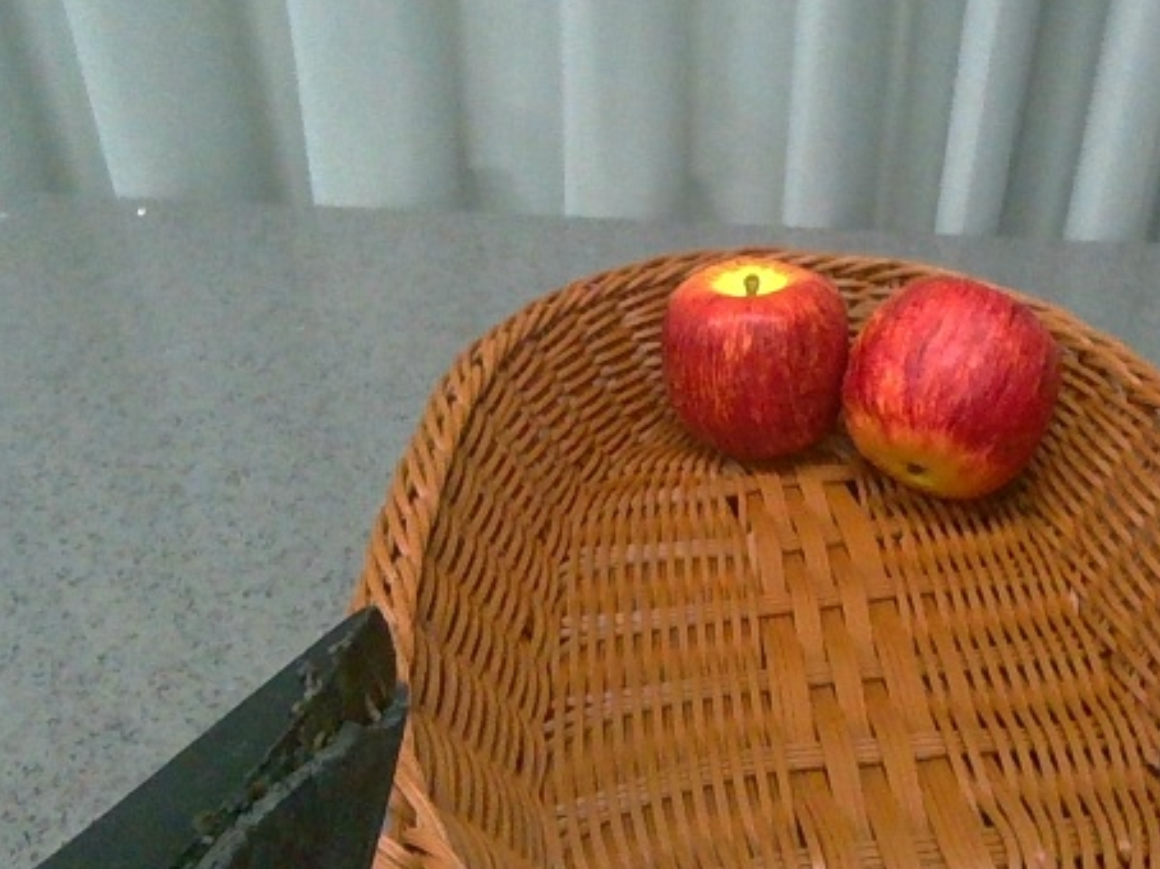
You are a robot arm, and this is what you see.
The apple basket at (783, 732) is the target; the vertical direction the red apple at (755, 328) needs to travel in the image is down.
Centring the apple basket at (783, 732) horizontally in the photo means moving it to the left.
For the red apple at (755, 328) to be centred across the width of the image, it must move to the left.
